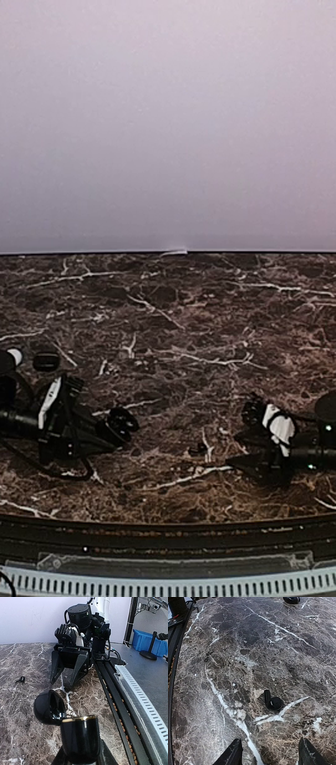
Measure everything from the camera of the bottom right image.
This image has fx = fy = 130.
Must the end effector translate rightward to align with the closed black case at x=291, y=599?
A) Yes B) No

A

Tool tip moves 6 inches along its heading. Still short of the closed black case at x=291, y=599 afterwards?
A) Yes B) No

A

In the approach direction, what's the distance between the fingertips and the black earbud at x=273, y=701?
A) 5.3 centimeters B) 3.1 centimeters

A

